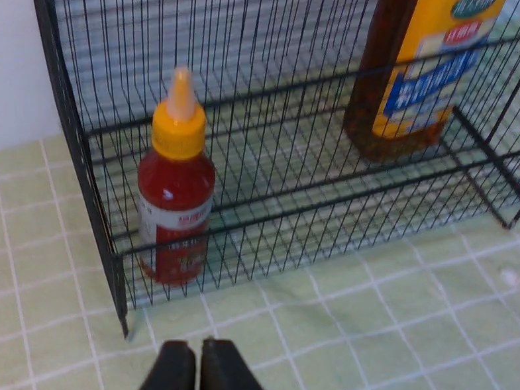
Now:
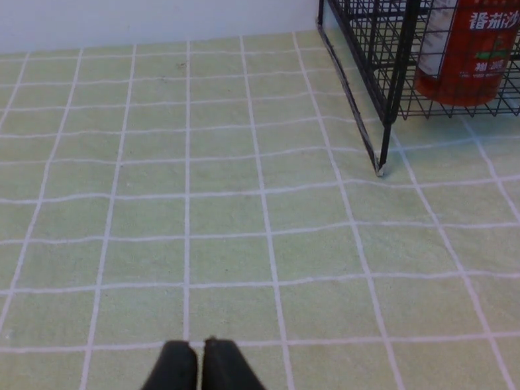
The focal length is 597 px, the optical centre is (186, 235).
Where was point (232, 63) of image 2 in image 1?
out of view
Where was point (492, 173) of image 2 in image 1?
[210, 321]
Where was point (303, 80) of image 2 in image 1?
[57, 216]
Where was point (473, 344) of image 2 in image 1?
out of view
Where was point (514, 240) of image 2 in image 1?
out of view
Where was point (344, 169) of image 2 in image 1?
[99, 336]
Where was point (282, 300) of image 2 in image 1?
out of view
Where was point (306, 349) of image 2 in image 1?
out of view
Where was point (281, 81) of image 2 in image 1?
[37, 220]
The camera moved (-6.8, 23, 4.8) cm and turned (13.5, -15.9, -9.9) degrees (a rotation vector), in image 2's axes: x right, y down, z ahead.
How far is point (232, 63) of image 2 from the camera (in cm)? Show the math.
In image 1: out of view, so can't triangulate
Estimated depth ≈ 51.7 cm
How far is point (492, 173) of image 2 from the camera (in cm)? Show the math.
In image 1: (210, 321)
Lens distortion: small
Without the rotation = (210, 321) rotated by (-13.5, 15.9, 9.9) degrees = (359, 500)
Shift in y = 500 - 173 = 327 px
Pixels from centre = 500 - 235 = 265 px
Depth = (focal length * move down - pixels from centre * move ahead) / shift = (597 * 23 - 265 * 4.8) / 327 = (13731 - 1272) / 327 = 12459 / 327 = 38.1 cm
